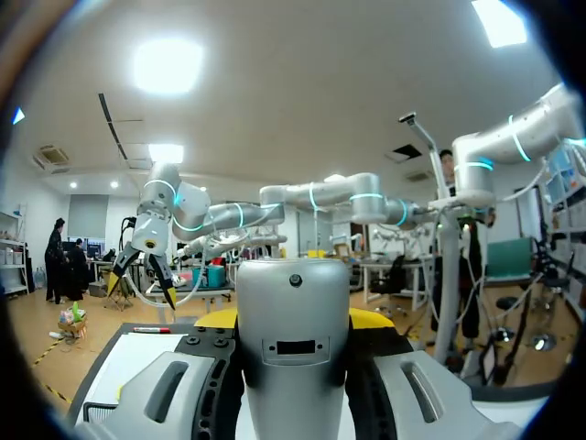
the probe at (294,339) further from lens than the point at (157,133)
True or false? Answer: False
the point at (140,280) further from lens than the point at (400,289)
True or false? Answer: True
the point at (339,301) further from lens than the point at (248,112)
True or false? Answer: False
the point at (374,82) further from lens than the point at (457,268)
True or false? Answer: True
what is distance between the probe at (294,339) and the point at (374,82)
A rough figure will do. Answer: Roughly 2.2 m.
